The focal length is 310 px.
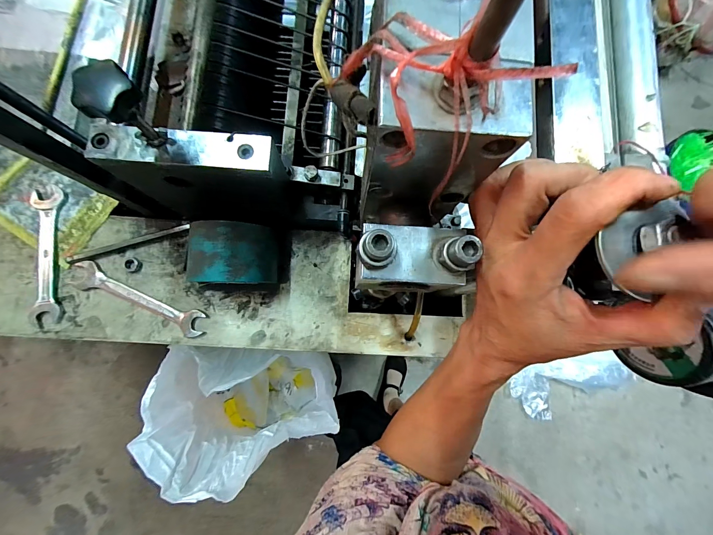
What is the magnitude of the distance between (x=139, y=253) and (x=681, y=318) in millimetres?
500

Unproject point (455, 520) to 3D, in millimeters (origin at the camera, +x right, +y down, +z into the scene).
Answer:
(74, 188, 228)

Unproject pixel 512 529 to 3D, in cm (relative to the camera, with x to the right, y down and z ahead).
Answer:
(11.8, 19.8, 23.1)

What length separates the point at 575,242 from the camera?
13.6 cm

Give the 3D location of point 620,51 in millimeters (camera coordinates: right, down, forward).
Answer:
(298, -244, 346)

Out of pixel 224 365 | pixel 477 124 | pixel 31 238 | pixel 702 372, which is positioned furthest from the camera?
pixel 224 365

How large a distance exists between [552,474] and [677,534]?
0.63 m

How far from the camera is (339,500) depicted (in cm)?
24.7

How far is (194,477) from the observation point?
552 mm

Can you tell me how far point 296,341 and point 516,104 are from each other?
0.35m

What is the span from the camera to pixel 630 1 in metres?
0.35

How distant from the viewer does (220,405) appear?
2.887 feet

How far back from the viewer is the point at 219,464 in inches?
22.20

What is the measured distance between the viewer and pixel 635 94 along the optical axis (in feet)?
1.10

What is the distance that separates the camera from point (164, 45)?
1.694 feet

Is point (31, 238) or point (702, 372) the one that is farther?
point (31, 238)

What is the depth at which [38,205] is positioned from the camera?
390mm

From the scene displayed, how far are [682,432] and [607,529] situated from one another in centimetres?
54.8

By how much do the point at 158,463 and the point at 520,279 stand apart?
2.164 ft

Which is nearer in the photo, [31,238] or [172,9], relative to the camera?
[31,238]

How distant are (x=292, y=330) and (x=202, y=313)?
0.11 m

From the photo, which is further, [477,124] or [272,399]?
[272,399]

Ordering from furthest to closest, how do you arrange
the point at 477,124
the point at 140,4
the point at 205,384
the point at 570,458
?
the point at 570,458, the point at 205,384, the point at 140,4, the point at 477,124
